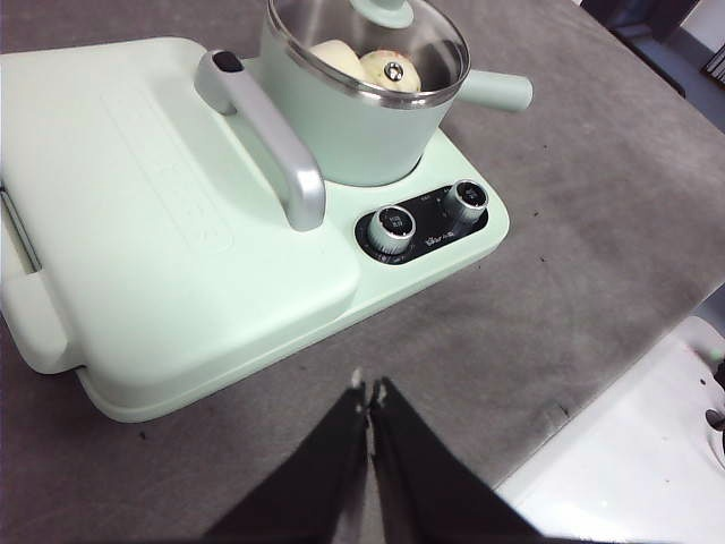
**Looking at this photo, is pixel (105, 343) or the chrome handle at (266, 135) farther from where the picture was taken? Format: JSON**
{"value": "chrome handle at (266, 135)"}

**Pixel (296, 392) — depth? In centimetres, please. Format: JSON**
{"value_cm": 36.2}

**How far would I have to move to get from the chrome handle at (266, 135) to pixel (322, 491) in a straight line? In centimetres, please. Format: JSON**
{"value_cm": 27.4}

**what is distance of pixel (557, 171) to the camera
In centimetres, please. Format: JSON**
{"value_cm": 61.7}

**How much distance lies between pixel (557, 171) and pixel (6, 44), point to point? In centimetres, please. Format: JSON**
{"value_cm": 57.5}

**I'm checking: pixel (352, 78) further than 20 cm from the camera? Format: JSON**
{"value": true}

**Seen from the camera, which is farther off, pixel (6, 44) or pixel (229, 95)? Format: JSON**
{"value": "pixel (6, 44)"}

